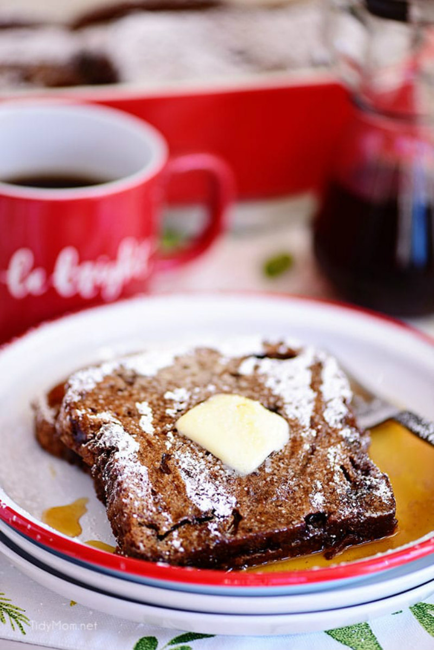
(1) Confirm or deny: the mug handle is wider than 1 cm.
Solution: Yes.
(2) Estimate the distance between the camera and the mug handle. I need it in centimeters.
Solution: About 54.0 cm from the camera.
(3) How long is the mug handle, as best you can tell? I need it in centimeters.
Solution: Roughly 5.0 cm at its longest.
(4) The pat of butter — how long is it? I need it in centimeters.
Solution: It's 3.6 cm long.
